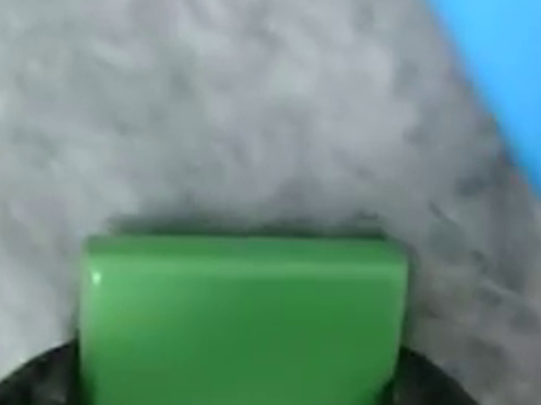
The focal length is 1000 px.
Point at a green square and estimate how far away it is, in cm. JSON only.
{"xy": [236, 355], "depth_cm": 10.9}
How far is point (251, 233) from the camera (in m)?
0.115
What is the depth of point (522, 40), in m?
0.097
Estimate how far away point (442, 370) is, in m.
0.121
